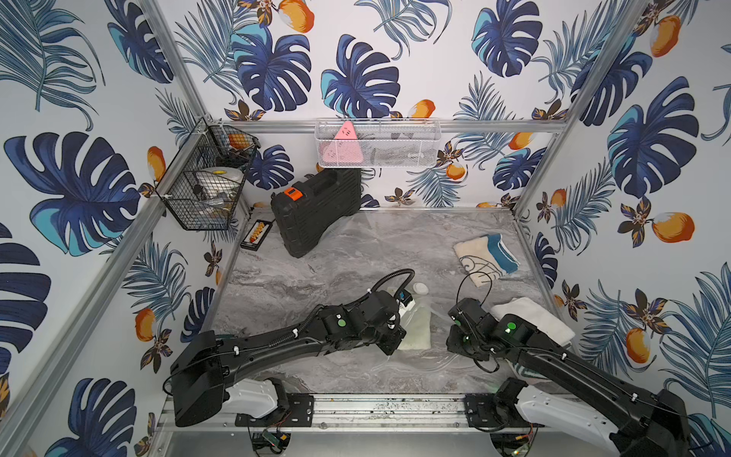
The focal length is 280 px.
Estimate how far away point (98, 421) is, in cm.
57.4
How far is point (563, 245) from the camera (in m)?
0.982
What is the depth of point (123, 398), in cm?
63.0
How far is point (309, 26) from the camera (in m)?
0.747
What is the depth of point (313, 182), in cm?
93.3
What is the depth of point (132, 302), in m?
0.665
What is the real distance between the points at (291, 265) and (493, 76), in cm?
90.5
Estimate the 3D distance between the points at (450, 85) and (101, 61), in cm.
85.1
